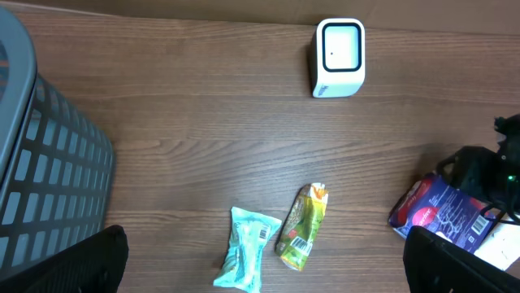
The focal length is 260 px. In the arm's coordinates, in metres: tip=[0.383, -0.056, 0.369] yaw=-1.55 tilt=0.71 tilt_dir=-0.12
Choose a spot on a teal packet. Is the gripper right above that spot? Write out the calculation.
Teal packet: pixel (255, 226)
Spot straight below the gripper: (236, 218)
Gap right in the picture ~ 0.032 m
Gap up in the picture ~ -0.012 m
Picture right, in the arm's axes = (cos(yaw), sin(yaw)) = (cos(-1.55), sin(-1.55)) = (0.021, -1.000)
Picture up, in the arm's axes = (-sin(yaw), cos(yaw)) = (1.000, 0.021)
Move = gap right * picture right + gap up * picture up = 0.032 * (0.021, -1.000) + (-0.012) * (1.000, 0.021) = (-0.011, -0.032) m
Goal = tip + move = (0.383, -0.056) + (-0.011, -0.032) = (0.372, -0.088) m
Distance to move = sqrt((-0.011)**2 + (-0.032)**2) = 0.034 m
Lined up (within 0.02 m)? 0.034 >= 0.02, so no
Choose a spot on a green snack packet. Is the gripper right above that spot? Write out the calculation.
Green snack packet: pixel (307, 211)
Spot straight below the gripper: (236, 218)
Gap right in the picture ~ 0.115 m
Gap up in the picture ~ 0.014 m
Picture right, in the arm's axes = (cos(yaw), sin(yaw)) = (cos(-1.55), sin(-1.55)) = (0.021, -1.000)
Picture up, in the arm's axes = (-sin(yaw), cos(yaw)) = (1.000, 0.021)
Move = gap right * picture right + gap up * picture up = 0.115 * (0.021, -1.000) + 0.014 * (1.000, 0.021) = (0.016, -0.115) m
Goal = tip + move = (0.383, -0.056) + (0.016, -0.115) = (0.399, -0.171) m
Distance to move = sqrt(0.016**2 + (-0.115)**2) = 0.116 m
Lined up (within 0.02 m)? 0.116 >= 0.02, so no
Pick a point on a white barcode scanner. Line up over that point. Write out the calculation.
White barcode scanner: pixel (336, 52)
Spot straight below the gripper: (236, 218)
Gap right in the picture ~ 0.167 m
Gap up in the picture ~ 0.287 m
Picture right, in the arm's axes = (cos(yaw), sin(yaw)) = (cos(-1.55), sin(-1.55)) = (0.021, -1.000)
Picture up, in the arm's axes = (-sin(yaw), cos(yaw)) = (1.000, 0.021)
Move = gap right * picture right + gap up * picture up = 0.167 * (0.021, -1.000) + 0.287 * (1.000, 0.021) = (0.291, -0.161) m
Goal = tip + move = (0.383, -0.056) + (0.291, -0.161) = (0.674, -0.217) m
Distance to move = sqrt(0.291**2 + (-0.161)**2) = 0.333 m
Already lined up (within 0.02 m)? 0.333 >= 0.02, so no
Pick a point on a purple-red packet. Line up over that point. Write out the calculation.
Purple-red packet: pixel (435, 207)
Spot straight below the gripper: (236, 218)
Gap right in the picture ~ 0.320 m
Gap up in the picture ~ 0.020 m
Picture right, in the arm's axes = (cos(yaw), sin(yaw)) = (cos(-1.55), sin(-1.55)) = (0.021, -1.000)
Picture up, in the arm's axes = (-sin(yaw), cos(yaw)) = (1.000, 0.021)
Move = gap right * picture right + gap up * picture up = 0.320 * (0.021, -1.000) + 0.020 * (1.000, 0.021) = (0.027, -0.320) m
Goal = tip + move = (0.383, -0.056) + (0.027, -0.320) = (0.410, -0.376) m
Distance to move = sqrt(0.027**2 + (-0.320)**2) = 0.321 m
Already lined up (within 0.02 m)? 0.321 >= 0.02, so no
